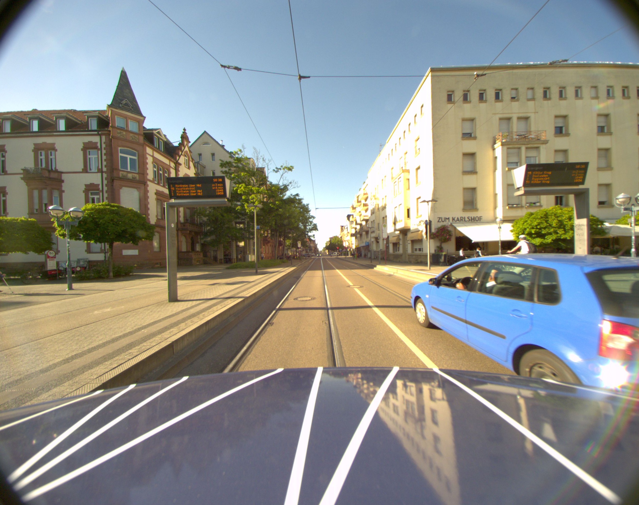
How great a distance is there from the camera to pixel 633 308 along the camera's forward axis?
5.13 feet

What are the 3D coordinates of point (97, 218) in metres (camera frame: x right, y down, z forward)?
(-13.75, -2.28, 13.85)

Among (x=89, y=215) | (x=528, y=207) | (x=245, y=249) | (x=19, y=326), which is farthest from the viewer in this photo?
(x=245, y=249)

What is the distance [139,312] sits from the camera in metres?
5.95

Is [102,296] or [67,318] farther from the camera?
[102,296]

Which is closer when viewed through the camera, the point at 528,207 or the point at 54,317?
the point at 54,317

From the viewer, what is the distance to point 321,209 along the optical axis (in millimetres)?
19868

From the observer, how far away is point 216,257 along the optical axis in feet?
124

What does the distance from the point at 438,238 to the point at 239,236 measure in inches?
1026

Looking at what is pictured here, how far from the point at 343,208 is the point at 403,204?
10789mm

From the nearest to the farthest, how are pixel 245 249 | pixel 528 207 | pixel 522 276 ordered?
1. pixel 522 276
2. pixel 528 207
3. pixel 245 249

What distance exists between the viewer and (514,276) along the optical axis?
2.53 meters

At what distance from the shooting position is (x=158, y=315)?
5.42 meters

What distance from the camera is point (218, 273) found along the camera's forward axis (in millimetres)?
18676

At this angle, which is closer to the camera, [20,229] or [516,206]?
[20,229]

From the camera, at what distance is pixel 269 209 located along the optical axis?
23969 mm

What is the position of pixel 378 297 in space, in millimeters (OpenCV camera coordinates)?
(2102, 1534, 8228)

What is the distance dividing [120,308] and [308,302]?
18.4 ft

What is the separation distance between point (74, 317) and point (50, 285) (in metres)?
12.7

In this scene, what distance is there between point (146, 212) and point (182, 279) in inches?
549

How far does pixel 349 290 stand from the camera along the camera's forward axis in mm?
9717

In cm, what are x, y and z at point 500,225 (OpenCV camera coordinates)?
(1635, -266, 2045)

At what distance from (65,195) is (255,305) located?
92.5 feet
